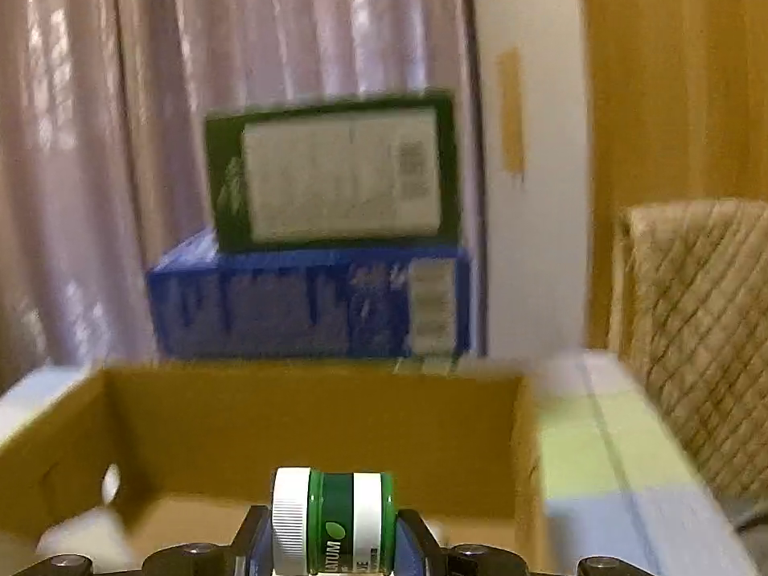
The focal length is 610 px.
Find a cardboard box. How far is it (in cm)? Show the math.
Position in the image: (355, 303)
Edges: (149, 295), (470, 293)
Size in the image = sqrt((470 - 149)**2 + (295 - 293)**2) = 321 px
Actual size ~ 27.8 cm
Depth = focal length * actual size / size in the image = 610 * 27.8 / 321 = 52.8 cm
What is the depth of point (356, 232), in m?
0.472
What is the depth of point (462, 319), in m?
0.484
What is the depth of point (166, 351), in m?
0.543
